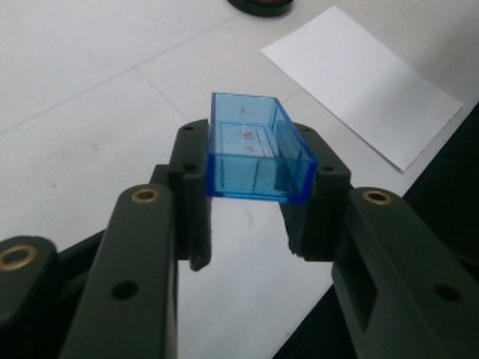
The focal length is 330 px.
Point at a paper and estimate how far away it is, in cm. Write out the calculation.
Pixel: (389, 105)
Edge pixels: (301, 27), (431, 137)
Apparent span = √((431 - 301)² + (137 - 27)²) = 170 px
True span ≈ 14.5 cm
Distance from the camera = focal length × true span / apparent span = 330 × 14.5 / 170 = 28.1 cm
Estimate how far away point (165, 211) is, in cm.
7.4
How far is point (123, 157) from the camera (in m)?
0.203
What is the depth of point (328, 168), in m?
0.090
